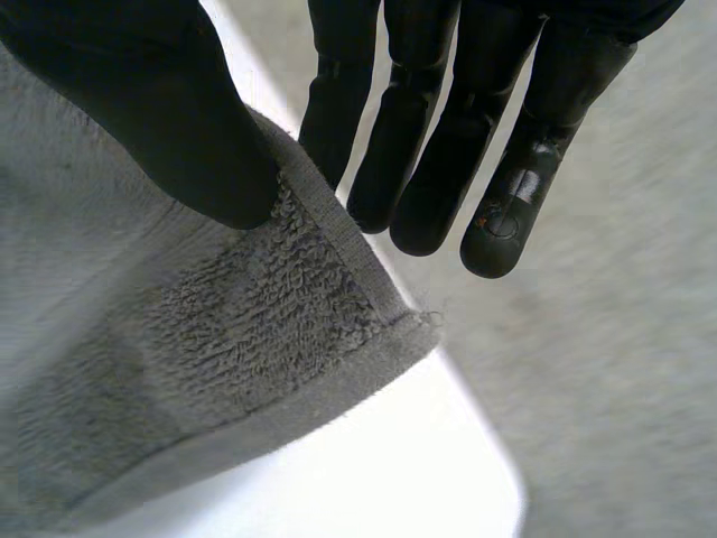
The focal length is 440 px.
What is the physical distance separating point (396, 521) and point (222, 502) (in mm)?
200

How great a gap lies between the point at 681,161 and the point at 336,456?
52.7 centimetres

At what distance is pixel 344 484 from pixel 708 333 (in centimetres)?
48.4

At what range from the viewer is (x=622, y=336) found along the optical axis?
0.592m

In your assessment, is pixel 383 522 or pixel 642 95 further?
pixel 642 95

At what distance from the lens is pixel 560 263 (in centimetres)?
61.5

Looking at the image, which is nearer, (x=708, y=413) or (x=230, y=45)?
(x=708, y=413)

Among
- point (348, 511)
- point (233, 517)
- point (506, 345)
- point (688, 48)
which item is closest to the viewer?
point (233, 517)

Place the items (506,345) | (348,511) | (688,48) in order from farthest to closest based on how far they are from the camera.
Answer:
(506,345) → (688,48) → (348,511)

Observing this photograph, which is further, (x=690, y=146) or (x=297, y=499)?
(x=690, y=146)

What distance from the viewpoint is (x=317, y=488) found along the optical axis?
39.2 cm

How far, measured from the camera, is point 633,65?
21.13 inches

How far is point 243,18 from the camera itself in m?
0.811

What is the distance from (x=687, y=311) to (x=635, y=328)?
0.202ft

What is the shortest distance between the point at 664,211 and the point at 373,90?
44.6cm

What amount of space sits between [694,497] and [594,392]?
17.2 cm

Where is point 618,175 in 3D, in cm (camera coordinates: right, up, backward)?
(34.0, 11.6, -56.3)

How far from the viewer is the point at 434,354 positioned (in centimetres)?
70.0

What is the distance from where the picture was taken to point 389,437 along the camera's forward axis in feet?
1.646

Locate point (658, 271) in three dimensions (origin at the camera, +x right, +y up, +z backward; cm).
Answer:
(38.9, -0.8, -56.0)

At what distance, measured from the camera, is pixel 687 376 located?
0.562 m

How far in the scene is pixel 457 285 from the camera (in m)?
0.694

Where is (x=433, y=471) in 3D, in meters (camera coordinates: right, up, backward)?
(0.095, -0.249, -0.530)
